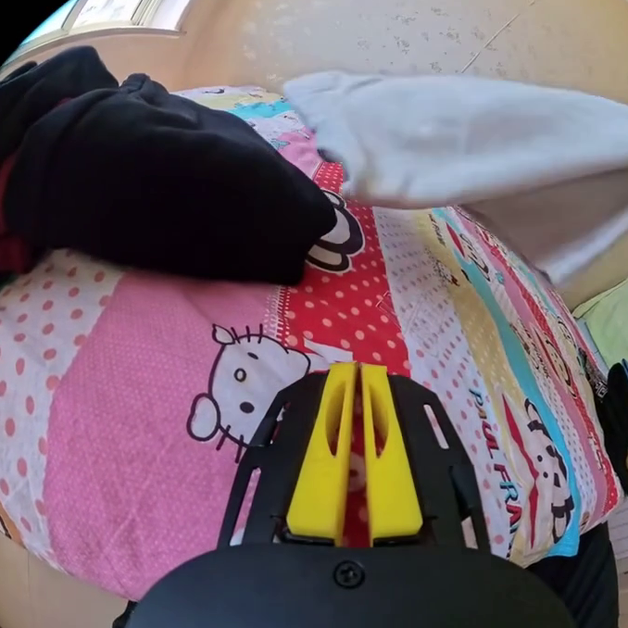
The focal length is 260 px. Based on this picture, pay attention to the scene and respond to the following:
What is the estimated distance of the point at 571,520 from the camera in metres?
0.15

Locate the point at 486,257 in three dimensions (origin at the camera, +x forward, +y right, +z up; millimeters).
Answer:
(711, 529, 206)

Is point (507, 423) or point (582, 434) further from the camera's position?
point (582, 434)

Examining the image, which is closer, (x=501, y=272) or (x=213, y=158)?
(x=213, y=158)

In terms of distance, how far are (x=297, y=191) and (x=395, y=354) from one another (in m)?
0.16

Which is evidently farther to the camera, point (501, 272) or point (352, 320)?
point (501, 272)

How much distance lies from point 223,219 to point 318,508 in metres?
0.19

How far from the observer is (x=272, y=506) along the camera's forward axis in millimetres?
58

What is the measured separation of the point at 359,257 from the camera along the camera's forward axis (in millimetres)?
310

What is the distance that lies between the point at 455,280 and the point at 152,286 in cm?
42.9

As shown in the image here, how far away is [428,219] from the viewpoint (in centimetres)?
60.3

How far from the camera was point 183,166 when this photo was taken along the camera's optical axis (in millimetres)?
148

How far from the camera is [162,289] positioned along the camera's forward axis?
0.17 metres

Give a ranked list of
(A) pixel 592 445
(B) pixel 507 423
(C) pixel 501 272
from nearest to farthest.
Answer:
(B) pixel 507 423
(A) pixel 592 445
(C) pixel 501 272

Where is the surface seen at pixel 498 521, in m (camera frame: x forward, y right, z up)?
(0.124, 0.141, -0.157)

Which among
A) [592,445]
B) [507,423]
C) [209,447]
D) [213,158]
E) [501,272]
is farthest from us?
[501,272]

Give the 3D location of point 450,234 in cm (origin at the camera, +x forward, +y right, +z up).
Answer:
(61.4, 34.1, 22.0)

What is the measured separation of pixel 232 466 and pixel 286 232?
173mm

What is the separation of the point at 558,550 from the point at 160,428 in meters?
0.44

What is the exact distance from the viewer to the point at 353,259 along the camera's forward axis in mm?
300

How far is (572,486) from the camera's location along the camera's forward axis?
185mm

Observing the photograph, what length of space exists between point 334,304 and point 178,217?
0.474 feet

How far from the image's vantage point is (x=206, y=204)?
0.17 m
